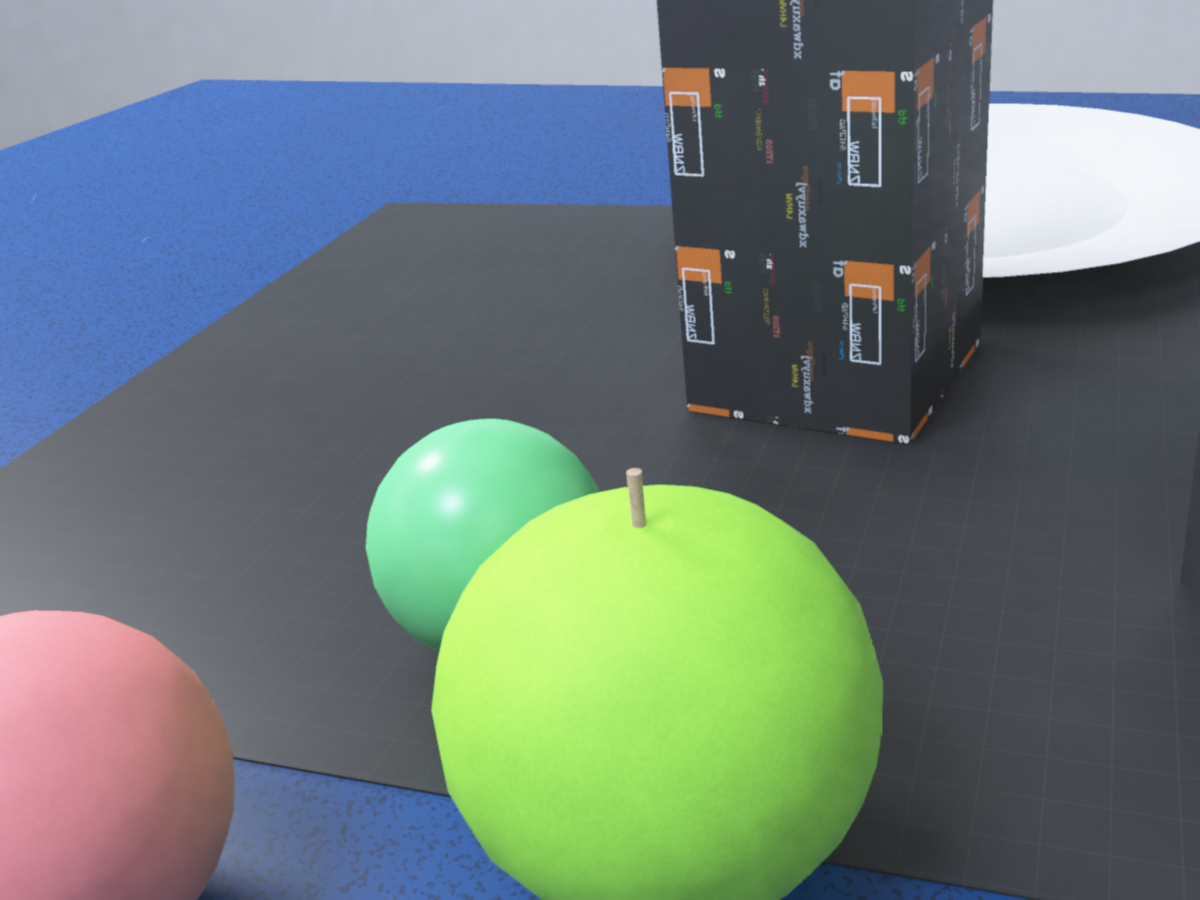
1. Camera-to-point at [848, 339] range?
roughly 15.2 inches
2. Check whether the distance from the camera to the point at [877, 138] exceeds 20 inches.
no
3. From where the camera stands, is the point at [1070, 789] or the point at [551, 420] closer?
the point at [1070, 789]
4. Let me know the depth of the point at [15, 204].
roughly 29.1 inches
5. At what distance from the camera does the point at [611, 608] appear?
roughly 8.2 inches
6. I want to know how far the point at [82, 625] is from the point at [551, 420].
roughly 8.4 inches
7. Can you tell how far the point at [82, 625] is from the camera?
roughly 9.2 inches
